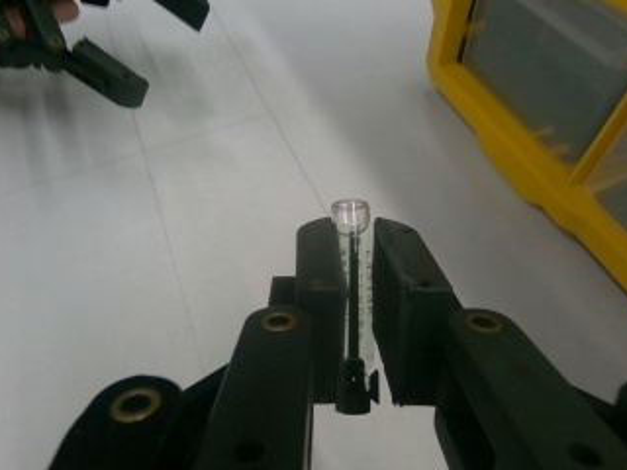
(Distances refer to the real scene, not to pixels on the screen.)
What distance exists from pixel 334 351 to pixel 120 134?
27.5 cm

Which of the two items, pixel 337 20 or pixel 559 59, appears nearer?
pixel 559 59

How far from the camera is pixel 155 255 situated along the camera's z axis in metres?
0.241

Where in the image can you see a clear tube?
[351, 216]

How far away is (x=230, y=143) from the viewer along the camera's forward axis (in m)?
0.290

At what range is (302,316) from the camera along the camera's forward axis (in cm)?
7.2

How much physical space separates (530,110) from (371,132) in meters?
0.098

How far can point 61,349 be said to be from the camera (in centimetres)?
21.2

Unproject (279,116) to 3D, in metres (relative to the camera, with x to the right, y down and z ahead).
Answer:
(-0.024, -0.085, 0.304)

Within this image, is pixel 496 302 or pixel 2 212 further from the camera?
pixel 2 212

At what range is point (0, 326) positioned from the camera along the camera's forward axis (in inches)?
8.65

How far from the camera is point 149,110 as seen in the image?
1.021ft

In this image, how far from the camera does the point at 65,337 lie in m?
0.216

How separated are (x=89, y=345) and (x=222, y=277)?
0.073m

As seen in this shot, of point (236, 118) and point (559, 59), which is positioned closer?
point (559, 59)

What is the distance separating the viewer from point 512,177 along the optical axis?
0.254m

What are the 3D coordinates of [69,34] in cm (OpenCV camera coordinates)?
(-21.2, -17.5, 36.8)

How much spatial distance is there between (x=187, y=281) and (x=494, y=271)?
0.545 ft
